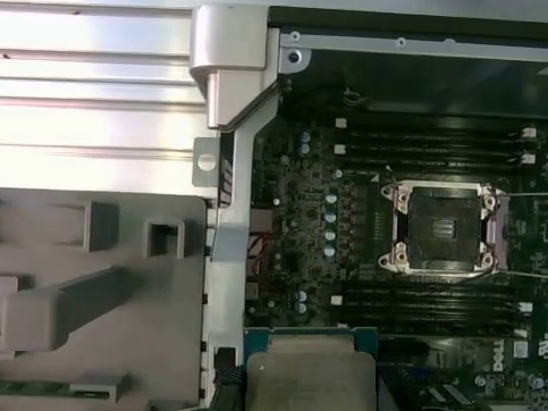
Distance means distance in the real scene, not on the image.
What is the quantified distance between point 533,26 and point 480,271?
205 millimetres

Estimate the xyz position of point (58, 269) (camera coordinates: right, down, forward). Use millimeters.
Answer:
(-175, 52, 366)

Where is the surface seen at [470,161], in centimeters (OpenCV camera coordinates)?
(15.9, -3.5, 35.8)

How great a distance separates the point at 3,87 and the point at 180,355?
0.873ft

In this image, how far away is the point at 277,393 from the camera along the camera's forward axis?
0.467ft

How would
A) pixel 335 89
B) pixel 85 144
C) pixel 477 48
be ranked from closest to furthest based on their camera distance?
1. pixel 477 48
2. pixel 335 89
3. pixel 85 144

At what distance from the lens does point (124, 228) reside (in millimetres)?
369

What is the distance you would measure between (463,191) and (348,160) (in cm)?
9.6

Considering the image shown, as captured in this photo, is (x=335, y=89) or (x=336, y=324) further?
(x=336, y=324)

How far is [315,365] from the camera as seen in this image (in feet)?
0.467

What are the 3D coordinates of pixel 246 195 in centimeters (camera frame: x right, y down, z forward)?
(-1.3, -0.5, 22.3)

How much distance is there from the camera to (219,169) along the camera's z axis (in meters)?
0.223

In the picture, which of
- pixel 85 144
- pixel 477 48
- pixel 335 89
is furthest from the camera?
pixel 85 144

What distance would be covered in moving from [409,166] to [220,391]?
0.901ft

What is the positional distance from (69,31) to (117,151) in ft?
0.357

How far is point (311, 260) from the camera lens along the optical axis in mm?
358

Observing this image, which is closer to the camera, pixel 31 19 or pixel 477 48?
pixel 477 48

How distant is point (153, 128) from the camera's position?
0.375 metres

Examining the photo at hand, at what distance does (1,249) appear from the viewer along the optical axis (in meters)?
0.366

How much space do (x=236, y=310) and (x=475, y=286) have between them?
0.235 meters

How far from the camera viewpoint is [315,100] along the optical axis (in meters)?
0.335

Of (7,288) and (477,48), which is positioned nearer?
(477,48)

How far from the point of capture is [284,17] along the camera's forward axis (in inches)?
8.24
